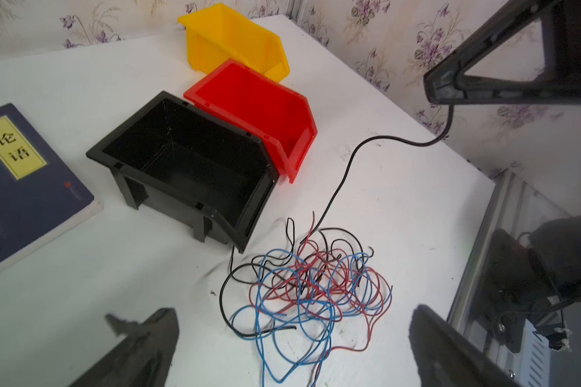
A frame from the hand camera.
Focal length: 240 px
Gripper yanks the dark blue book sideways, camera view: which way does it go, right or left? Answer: Right.
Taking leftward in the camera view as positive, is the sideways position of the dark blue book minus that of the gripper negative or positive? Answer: Positive.
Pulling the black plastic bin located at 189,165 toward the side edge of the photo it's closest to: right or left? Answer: Left.
